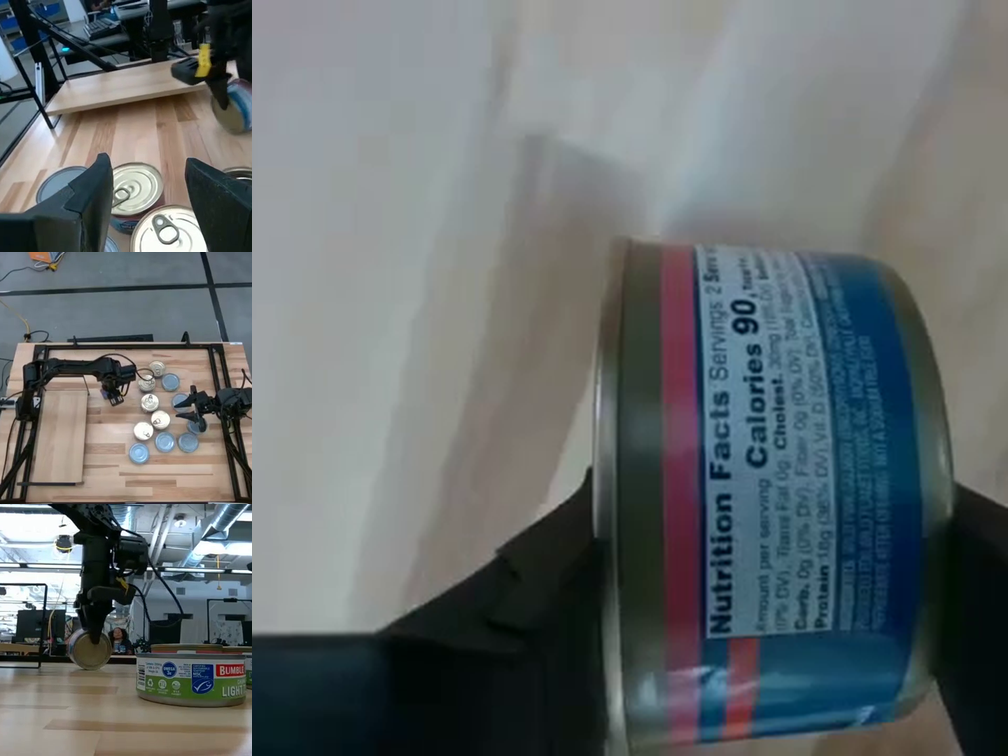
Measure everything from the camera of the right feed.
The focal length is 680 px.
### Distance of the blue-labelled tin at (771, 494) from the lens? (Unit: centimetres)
7.6cm

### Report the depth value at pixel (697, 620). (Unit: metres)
0.076m

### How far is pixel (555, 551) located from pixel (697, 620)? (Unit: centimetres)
1.8cm

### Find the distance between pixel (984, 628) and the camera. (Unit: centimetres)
7.1cm

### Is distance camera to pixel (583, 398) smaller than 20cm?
yes

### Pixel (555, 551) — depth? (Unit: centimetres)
7.6cm

